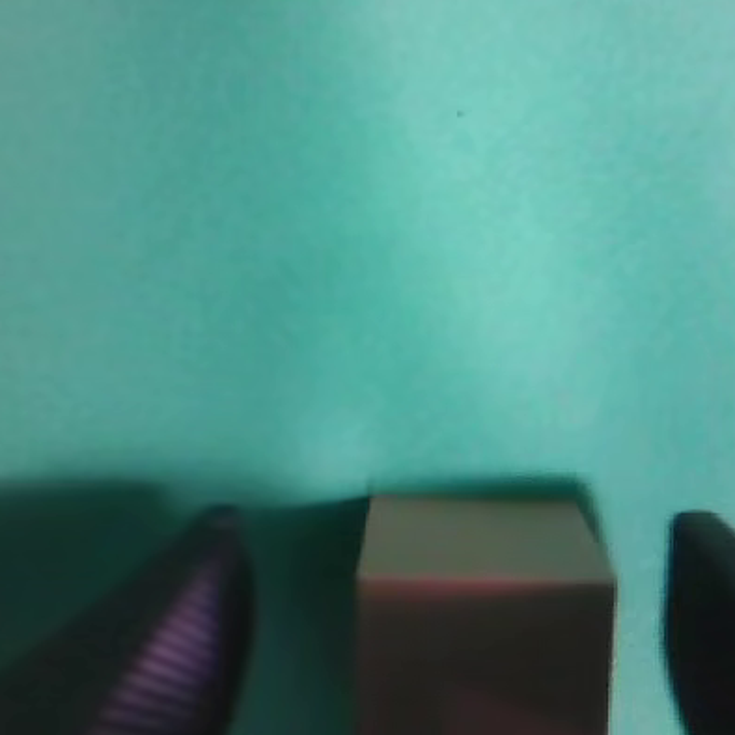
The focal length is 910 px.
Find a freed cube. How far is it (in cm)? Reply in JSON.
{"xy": [484, 594], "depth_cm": 10.5}
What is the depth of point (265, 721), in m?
0.137
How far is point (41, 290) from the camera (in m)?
0.135
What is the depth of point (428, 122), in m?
0.132
